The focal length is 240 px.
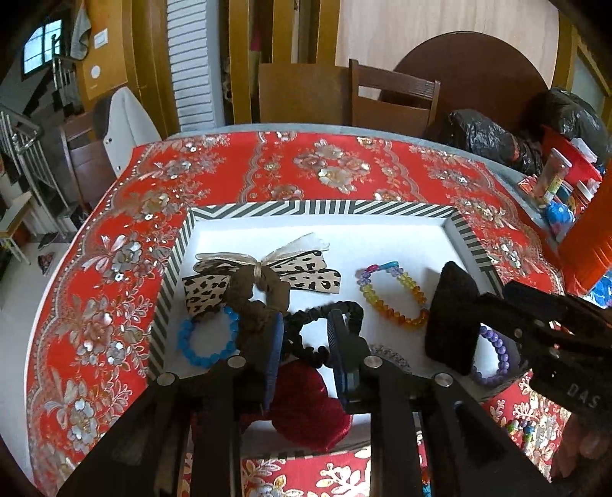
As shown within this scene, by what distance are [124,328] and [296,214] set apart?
0.728 ft

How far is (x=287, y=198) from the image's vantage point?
307mm

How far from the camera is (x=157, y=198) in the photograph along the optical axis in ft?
0.99

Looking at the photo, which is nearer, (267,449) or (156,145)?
(267,449)

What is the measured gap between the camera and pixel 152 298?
20.1cm

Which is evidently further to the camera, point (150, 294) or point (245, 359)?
point (150, 294)

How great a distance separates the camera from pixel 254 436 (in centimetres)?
13.1

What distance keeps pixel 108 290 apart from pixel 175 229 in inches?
4.60

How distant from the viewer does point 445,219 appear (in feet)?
0.91

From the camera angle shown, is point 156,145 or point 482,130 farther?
point 482,130

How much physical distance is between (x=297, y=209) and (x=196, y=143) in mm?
328

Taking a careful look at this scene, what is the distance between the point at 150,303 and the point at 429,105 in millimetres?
1079

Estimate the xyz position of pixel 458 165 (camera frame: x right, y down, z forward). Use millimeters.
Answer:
(356, -216, 440)

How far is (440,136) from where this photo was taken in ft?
2.36

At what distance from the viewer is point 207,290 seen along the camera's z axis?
0.19 metres

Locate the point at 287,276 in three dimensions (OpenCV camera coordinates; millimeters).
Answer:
(-17, 17, 208)

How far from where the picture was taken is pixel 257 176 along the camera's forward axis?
1.109 feet

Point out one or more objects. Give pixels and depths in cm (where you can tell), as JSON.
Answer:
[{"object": "tray", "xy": [465, 233], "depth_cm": 24.6}, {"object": "table", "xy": [337, 172], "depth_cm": 35.7}, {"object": "beaded bracelet", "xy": [394, 295]}, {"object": "bow", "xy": [263, 273], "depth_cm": 19.9}, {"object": "pouch", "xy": [454, 318], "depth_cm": 17.4}, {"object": "scrunchie", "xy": [326, 332]}]
